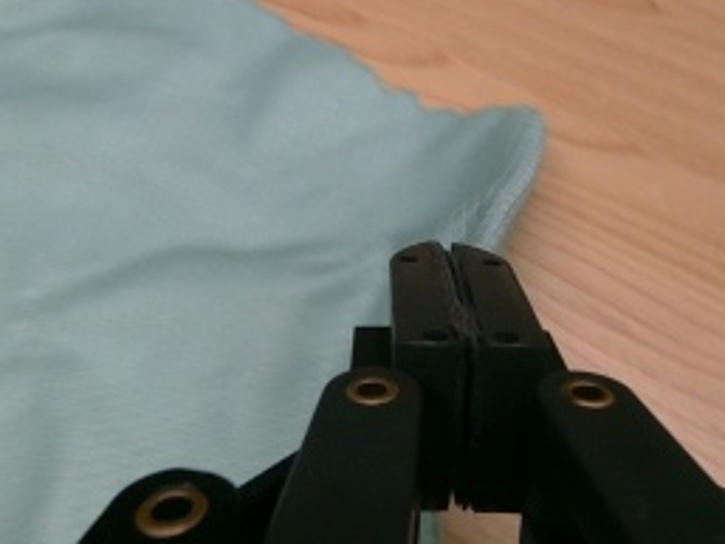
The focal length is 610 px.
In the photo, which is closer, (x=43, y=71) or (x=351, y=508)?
(x=351, y=508)

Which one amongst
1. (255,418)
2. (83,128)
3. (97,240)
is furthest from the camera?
(83,128)

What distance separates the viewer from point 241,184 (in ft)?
0.563

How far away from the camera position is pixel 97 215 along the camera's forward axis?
0.553 ft

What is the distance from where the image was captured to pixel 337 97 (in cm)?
18.6

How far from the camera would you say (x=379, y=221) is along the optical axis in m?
0.163

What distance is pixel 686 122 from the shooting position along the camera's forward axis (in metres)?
0.176

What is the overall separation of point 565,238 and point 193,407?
10.1 cm

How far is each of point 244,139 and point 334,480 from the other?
138mm

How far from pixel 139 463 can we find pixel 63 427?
0.020 metres

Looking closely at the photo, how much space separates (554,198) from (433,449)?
0.104 m

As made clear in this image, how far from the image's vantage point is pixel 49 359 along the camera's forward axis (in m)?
0.148

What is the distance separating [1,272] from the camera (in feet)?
0.528

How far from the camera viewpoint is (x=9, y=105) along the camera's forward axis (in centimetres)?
19.0

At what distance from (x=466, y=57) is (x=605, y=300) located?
90 millimetres

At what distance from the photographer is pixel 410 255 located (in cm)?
10.9

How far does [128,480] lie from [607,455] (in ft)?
0.353

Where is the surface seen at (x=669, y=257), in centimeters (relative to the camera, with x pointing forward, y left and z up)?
(15.4, -7.9, 0.4)

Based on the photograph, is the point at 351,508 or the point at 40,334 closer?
the point at 351,508

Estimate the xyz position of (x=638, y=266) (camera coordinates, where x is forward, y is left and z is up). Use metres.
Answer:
(0.153, -0.071, 0.001)

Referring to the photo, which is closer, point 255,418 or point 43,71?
point 255,418

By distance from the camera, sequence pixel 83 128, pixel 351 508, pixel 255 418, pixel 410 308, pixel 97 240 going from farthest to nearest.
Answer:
pixel 83 128, pixel 97 240, pixel 255 418, pixel 410 308, pixel 351 508

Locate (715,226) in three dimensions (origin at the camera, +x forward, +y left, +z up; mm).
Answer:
(158, -94, 12)
